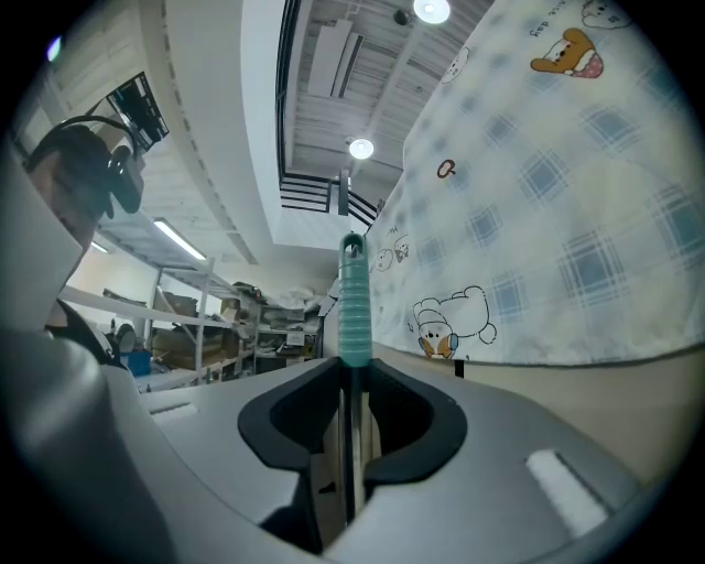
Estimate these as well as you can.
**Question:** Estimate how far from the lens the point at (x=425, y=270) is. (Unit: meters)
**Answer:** 0.219 meters

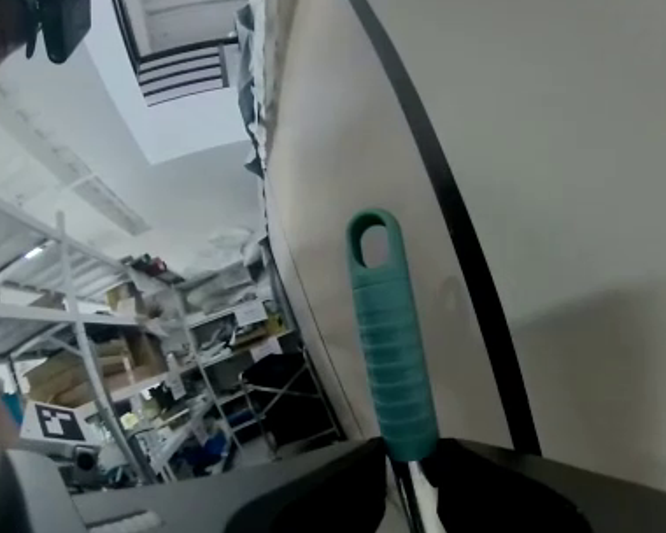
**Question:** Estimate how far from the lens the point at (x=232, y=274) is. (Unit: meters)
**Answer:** 2.847 meters

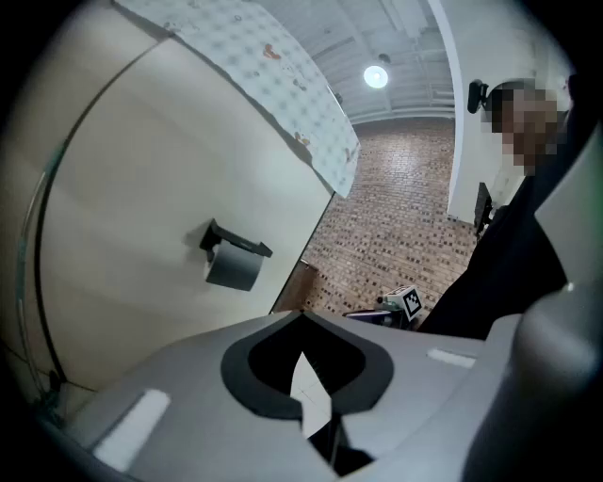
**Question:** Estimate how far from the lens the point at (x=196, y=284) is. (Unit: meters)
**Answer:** 0.373 meters

